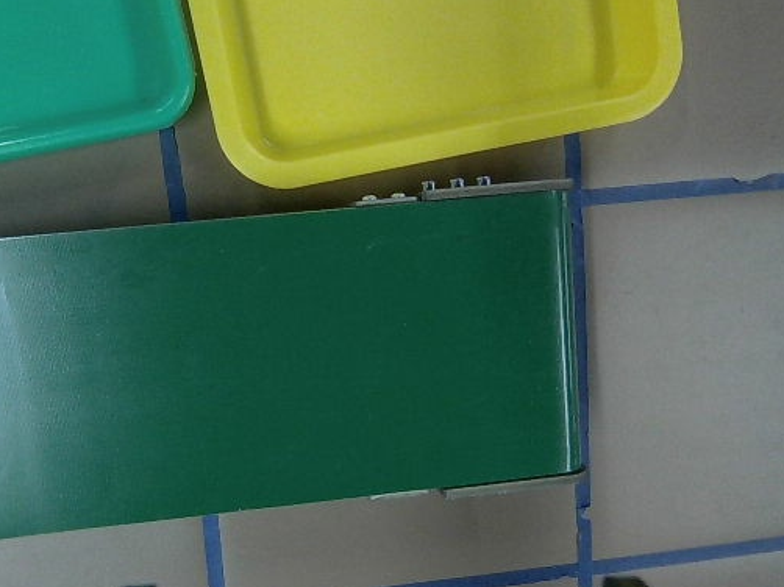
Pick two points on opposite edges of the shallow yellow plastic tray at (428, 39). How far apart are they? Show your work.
Physical size ≈ 26.1 cm
Edges: (205, 74), (680, 74)
Size in pixels = 680 - 205 = 475 px
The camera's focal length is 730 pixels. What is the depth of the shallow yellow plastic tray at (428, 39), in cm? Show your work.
Distance = focal length × physical size / size in pixels = 730 × 26.1 / 475 = 40.1 cm
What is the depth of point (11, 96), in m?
0.401
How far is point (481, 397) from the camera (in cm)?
37.9
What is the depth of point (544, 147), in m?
0.432
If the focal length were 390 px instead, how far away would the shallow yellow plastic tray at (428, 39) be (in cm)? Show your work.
Distance = focal length × physical size / size in pixels = 390 × 26.1 / 475 = 21.4 cm
